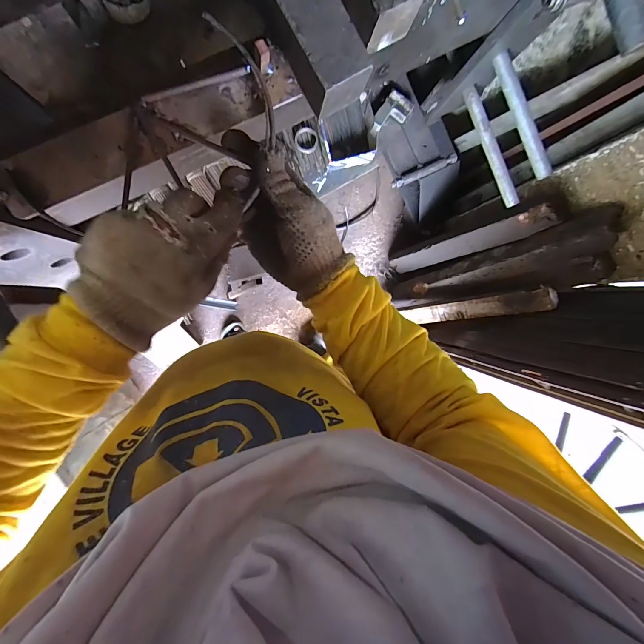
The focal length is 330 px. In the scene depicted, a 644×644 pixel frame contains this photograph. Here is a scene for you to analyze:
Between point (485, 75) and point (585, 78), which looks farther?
point (585, 78)

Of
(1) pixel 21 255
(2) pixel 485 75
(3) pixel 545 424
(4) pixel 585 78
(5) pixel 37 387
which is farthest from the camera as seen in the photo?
(3) pixel 545 424

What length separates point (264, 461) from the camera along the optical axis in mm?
164

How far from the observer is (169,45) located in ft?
4.005

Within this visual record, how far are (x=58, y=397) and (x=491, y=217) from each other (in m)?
1.142

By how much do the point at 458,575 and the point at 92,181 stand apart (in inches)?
15.10

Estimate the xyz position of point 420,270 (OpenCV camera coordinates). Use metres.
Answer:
(0.352, -0.183, 1.188)

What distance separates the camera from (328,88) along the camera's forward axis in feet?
0.917

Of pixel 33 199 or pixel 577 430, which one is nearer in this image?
pixel 33 199

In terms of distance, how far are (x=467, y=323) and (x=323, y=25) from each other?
0.934 m

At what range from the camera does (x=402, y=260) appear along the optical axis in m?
1.244

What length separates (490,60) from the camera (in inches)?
23.08

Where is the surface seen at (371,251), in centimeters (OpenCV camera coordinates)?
(19.7, -28.2, 132.2)

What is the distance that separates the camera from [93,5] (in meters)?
1.032

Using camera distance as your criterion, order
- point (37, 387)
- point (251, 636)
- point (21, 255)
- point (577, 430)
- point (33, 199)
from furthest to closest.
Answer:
point (577, 430), point (21, 255), point (33, 199), point (37, 387), point (251, 636)

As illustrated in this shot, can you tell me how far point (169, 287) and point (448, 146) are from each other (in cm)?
112.6

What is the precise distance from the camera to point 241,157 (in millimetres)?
307

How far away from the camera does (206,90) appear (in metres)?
0.303

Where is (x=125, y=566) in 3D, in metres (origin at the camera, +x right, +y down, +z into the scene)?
(-0.079, 0.098, 0.133)

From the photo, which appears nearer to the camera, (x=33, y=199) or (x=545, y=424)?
(x=33, y=199)

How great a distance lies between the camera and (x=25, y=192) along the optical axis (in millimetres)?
281

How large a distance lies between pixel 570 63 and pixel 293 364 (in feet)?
3.256

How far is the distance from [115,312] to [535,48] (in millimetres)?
1116
